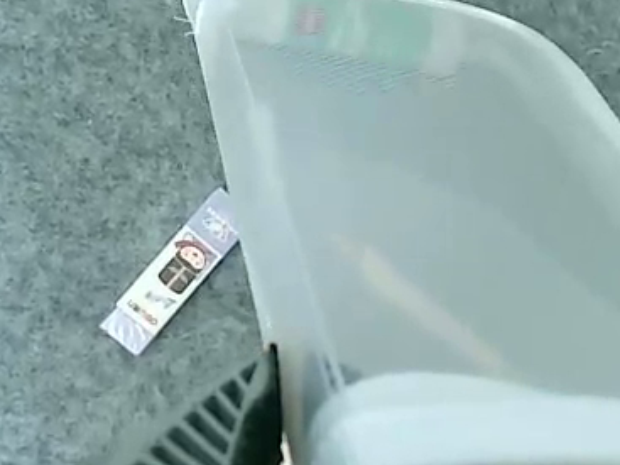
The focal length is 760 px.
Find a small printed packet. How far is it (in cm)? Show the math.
Position in the image: (205, 239)
Edges: (157, 254), (197, 289)
Size in the image = √((197 − 157)² + (289 − 254)²) = 53 px
True size ≈ 1.7 cm
Depth = focal length × true size ÷ size in the image = 760 × 1.7 ÷ 53 = 24.4 cm
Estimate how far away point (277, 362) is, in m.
0.136
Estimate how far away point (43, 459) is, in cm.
25.0
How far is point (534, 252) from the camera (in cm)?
23.2
